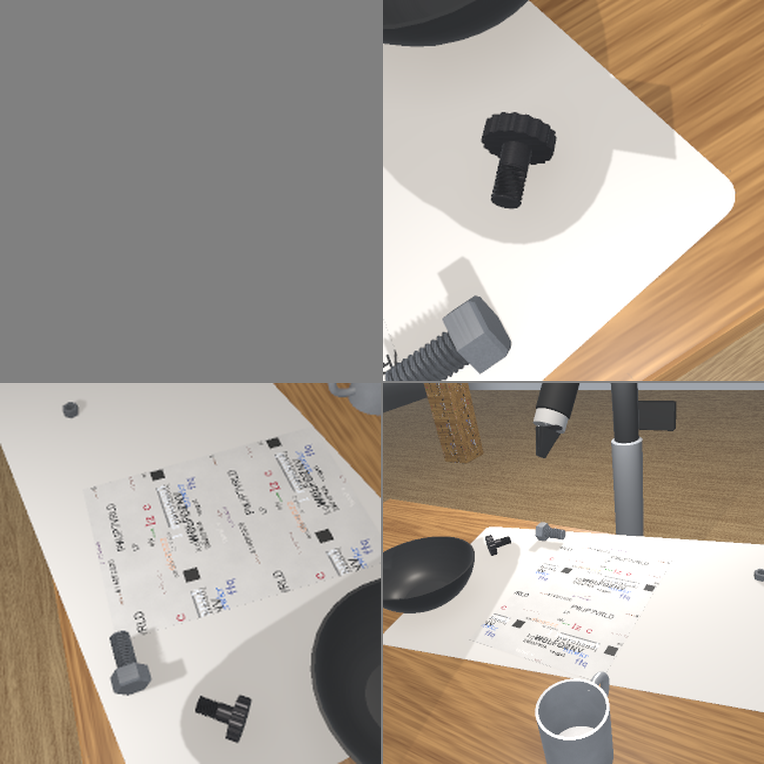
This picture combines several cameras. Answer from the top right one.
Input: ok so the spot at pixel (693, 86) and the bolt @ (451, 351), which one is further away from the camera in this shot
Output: spot at pixel (693, 86)
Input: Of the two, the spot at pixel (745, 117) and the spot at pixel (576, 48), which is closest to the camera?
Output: spot at pixel (745, 117)
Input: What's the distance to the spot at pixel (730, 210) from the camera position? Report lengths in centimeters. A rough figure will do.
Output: 32
